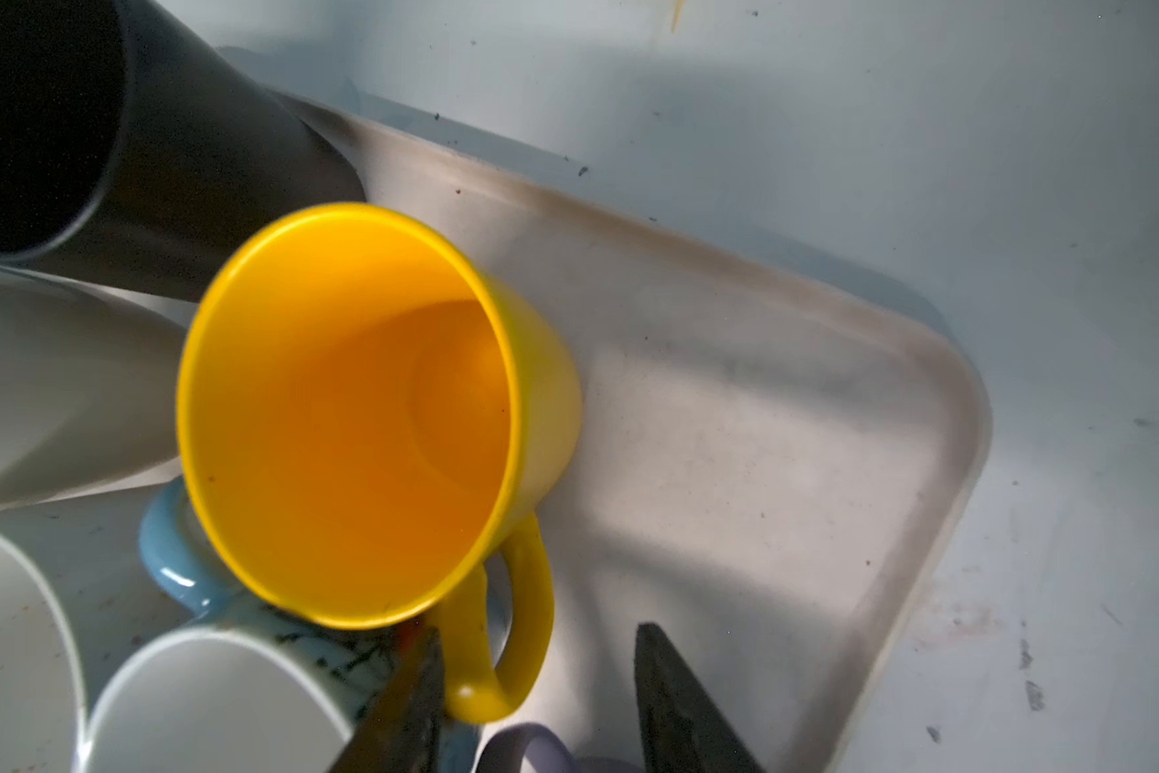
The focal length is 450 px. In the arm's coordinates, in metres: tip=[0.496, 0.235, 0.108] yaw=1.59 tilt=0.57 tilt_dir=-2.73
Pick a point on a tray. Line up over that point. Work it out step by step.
Tray: at (750, 512)
Where the gripper would land: (581, 541)
Gap right in the image ≈ 0.061 m
Gap up in the image ≈ 0.013 m
Image right, in the arm's axes = (cos(yaw), sin(yaw)) = (cos(1.59), sin(1.59)) = (-0.019, 1.000)
Image up, in the arm's axes = (-sin(yaw), cos(yaw)) = (-1.000, -0.019)
Move = gap right × image right + gap up × image up = 0.061 × (-0.019, 1.000) + 0.013 × (-1.000, -0.019) = (-0.014, 0.061) m
Target = tip + move = (0.496, 0.235) + (-0.014, 0.061) = (0.482, 0.296) m
Length of the move = √((-0.014)² + 0.061²) = 0.063 m
Lined up before moving (within 0.02 m)? 0.063 ≥ 0.02, so no
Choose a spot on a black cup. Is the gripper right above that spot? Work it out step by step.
Black cup: at (141, 131)
Where the gripper would land: (581, 541)
Gap right in the image ≈ -0.095 m
Gap up in the image ≈ 0.112 m
Image right, in the arm's axes = (cos(yaw), sin(yaw)) = (cos(1.59), sin(1.59)) = (-0.019, 1.000)
Image up, in the arm's axes = (-sin(yaw), cos(yaw)) = (-1.000, -0.019)
Move = gap right × image right + gap up × image up = -0.095 × (-0.019, 1.000) + 0.112 × (-1.000, -0.019) = (-0.110, -0.097) m
Target = tip + move = (0.496, 0.235) + (-0.110, -0.097) = (0.386, 0.138) m
Length of the move = √((-0.110)² + (-0.097)²) = 0.147 m
Lined up (within 0.02 m)? 0.147 ≥ 0.02, so no
